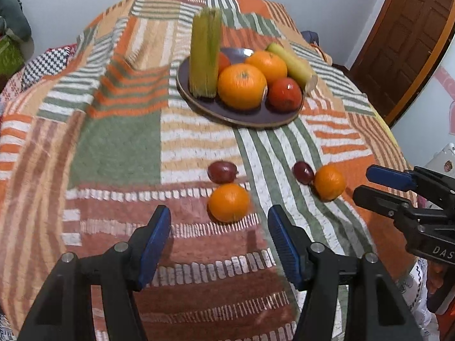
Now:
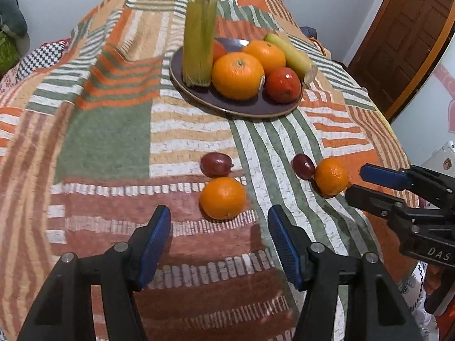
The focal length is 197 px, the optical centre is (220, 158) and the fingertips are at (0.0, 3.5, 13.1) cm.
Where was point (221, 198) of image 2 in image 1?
[227, 203]
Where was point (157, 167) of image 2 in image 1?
[167, 174]
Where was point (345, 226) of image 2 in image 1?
[341, 228]
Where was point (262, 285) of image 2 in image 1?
[265, 282]
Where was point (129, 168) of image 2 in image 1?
[140, 175]
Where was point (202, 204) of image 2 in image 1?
[210, 208]
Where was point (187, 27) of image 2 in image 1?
[193, 40]
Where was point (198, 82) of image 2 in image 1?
[204, 93]
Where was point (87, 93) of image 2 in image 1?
[97, 102]
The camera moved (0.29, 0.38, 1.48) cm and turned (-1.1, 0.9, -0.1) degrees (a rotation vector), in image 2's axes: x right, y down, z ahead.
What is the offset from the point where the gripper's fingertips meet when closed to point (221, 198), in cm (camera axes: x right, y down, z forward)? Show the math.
Match in image 1: (227, 203)
Lens distortion: small
With the camera's turn undone = (227, 203) rotated by (1.1, -0.9, 0.1) degrees = (224, 199)
Shift in x = 224 - 221 = 3 px, too small to triangulate
Estimated depth ≈ 13.5 cm
Right of the camera = (x - centre x) × depth / focal length = (221 - 220) × 13.5 / 197 = 0.1 cm
Down from the camera = (y - centre y) × depth / focal length = (198 - 158) × 13.5 / 197 = 2.7 cm
Offset = (right, down, depth) - fingertips = (0.1, 2.7, 13.5) - (0.0, 3.5, 13.1) = (0.1, -0.8, 0.4) cm
Would closing now pinch that exact spot? maybe
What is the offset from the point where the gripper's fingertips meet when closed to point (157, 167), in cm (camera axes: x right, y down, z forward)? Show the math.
Match in image 1: (167, 174)
Lens distortion: small
With the camera's turn undone = (167, 174) rotated by (1.1, -0.9, 0.1) degrees = (164, 170)
Shift in x = 164 - 157 = 7 px, too small to triangulate
Estimated depth ≈ 16.9 cm
Right of the camera ≈ -5.6 cm
Down from the camera ≈ 0.8 cm
Offset = (right, down, depth) - fingertips = (-5.6, 0.8, 16.9) - (0.0, 3.5, 13.1) = (-5.6, -2.7, 3.8) cm
Would closing now pinch that exact spot? no
